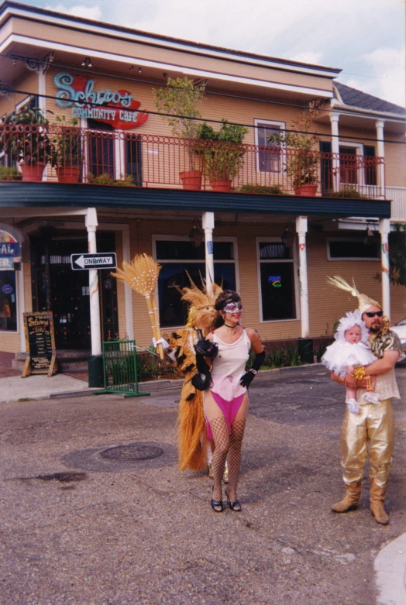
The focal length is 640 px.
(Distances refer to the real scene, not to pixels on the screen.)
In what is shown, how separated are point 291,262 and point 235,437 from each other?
13.4 meters

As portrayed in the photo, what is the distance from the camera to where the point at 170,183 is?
15.1 meters

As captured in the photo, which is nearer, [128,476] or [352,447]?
[352,447]

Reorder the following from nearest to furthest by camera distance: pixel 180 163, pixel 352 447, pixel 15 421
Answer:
pixel 352 447 → pixel 15 421 → pixel 180 163

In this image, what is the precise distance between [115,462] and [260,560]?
2.78 metres

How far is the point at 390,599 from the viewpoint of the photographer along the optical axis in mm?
3752

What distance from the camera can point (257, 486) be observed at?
19.3 ft

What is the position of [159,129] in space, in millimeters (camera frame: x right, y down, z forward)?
(-1066, -4283, 15891)

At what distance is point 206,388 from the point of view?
5184 millimetres

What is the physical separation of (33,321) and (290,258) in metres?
7.74

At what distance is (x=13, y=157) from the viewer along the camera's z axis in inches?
515

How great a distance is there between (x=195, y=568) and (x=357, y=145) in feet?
56.6

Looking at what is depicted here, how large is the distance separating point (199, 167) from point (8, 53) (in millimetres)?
5033

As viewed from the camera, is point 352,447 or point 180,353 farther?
point 180,353

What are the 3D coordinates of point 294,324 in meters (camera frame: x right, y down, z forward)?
(2.61, 0.64, 18.23)

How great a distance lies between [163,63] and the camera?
1511 centimetres

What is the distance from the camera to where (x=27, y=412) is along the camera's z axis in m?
10.1

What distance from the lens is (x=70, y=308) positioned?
15.6 meters

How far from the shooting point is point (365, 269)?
19.9 metres

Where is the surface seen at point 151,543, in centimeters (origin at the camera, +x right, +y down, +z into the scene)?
(-37, 172, 458)

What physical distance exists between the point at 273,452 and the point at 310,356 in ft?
28.2

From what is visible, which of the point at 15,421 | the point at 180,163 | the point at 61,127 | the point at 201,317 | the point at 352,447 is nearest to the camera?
the point at 352,447

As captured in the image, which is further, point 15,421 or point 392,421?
point 15,421
